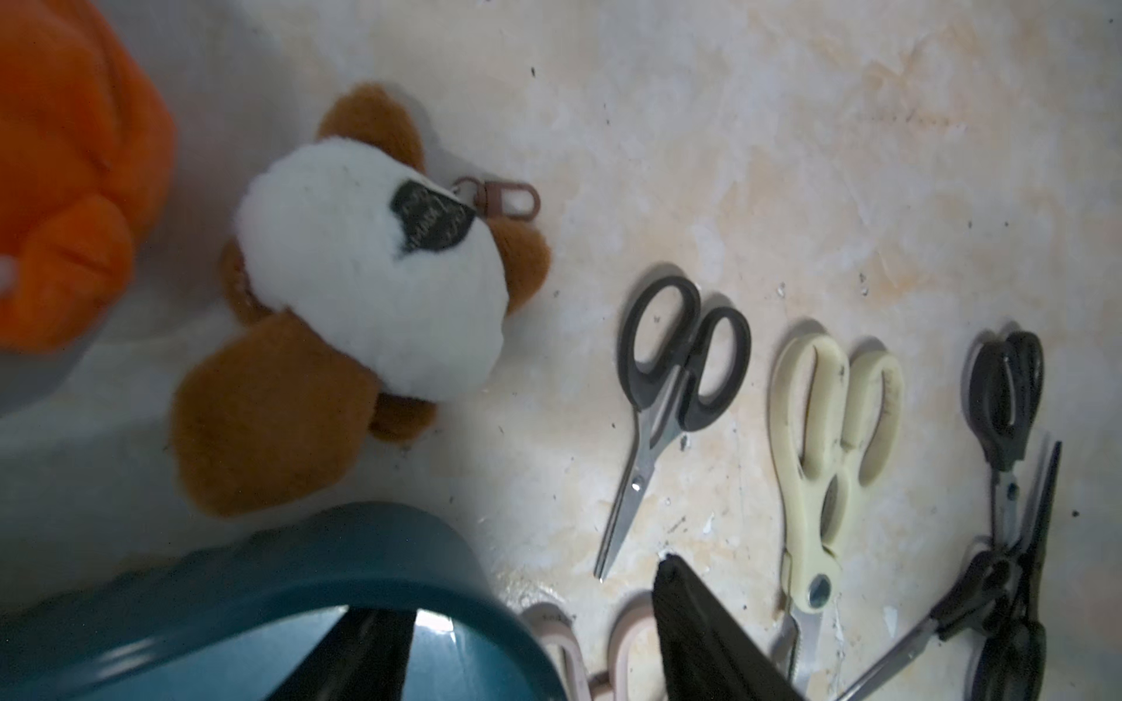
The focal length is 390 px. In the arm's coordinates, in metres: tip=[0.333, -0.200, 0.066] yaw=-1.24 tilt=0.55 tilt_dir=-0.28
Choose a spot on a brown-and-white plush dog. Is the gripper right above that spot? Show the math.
Brown-and-white plush dog: pixel (363, 285)
Going straight down, the gripper lands at: (496, 496)
Offset right in the picture ≈ -0.040 m
Offset up in the picture ≈ 0.066 m
Picture right, in the arm's axes = (cos(yaw), sin(yaw)) = (cos(-1.24), sin(-1.24)) = (0.325, -0.946)
Picture up, in the arm's axes = (-sin(yaw), cos(yaw)) = (0.946, 0.325)
Move = offset right · picture right + offset up · picture up = -0.040 · (0.325, -0.946) + 0.066 · (0.946, 0.325) = (0.049, 0.059) m
Target = tip + move = (0.333, -0.200) + (0.049, 0.059) = (0.382, -0.141) m
Distance to move = √(0.049² + 0.059²) = 0.077 m
Lined up (within 0.02 m)? 0.077 ≥ 0.02, so no
